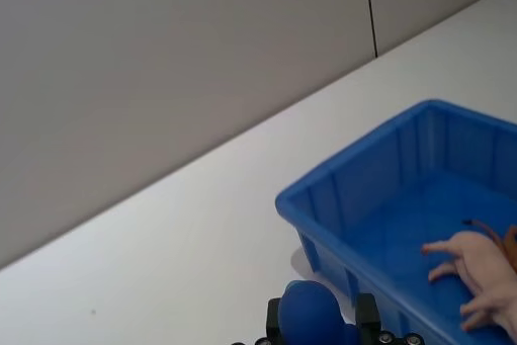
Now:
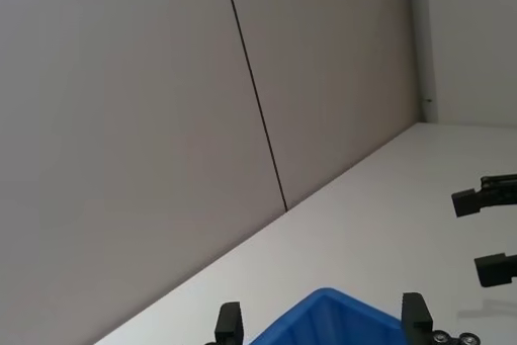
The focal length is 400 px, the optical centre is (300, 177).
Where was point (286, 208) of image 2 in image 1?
[376, 55]
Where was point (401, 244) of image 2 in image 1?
[502, 85]
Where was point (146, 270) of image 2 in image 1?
[245, 97]
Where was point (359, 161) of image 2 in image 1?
[456, 13]
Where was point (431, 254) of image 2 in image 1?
out of view
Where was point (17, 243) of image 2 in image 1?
[138, 51]
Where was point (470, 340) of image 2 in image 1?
on the gripper
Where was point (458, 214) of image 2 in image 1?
out of view
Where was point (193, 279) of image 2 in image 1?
[287, 111]
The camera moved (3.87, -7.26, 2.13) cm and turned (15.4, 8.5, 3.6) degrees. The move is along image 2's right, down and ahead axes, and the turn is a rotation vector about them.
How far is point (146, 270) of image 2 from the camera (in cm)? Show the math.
Same point in image 1: (245, 97)
Lens distortion: small
With the camera's turn undone = (245, 97) rotated by (-15.4, -8.5, -3.6) degrees = (182, 210)
Parallax in y = 210 - 270 = -60 px
Pixels from centre = 210 - 177 = 33 px
Depth = (focal length * move down - pixels from centre * move ahead) / parallax = (400 * (-7.26) - 33 * 2.13) / (-60) = (-2904 - 70.29) / (-60) = -2974.29 / (-60) = 49.6 cm
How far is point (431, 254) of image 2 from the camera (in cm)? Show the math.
Same point in image 1: out of view, so can't triangulate
Depth: about 47.1 cm
